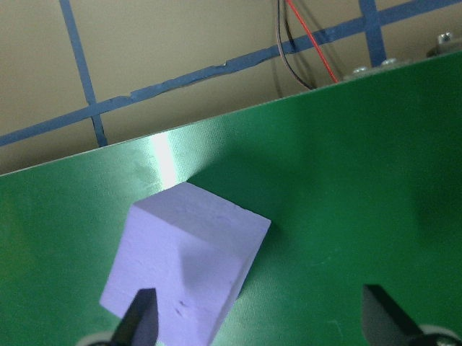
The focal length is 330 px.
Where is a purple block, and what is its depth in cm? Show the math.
Pixel: (190, 244)
Endpoints: (121, 238), (238, 291)
Span in the image = √((238 − 121)² + (291 − 238)²) = 128 px
Actual span ≈ 6.3 cm
Distance = focal length × actual span / span in the image = 330 × 6.3 / 128 = 16.2 cm
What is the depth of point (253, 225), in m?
0.183
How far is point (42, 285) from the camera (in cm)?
25.8
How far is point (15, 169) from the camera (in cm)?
34.1
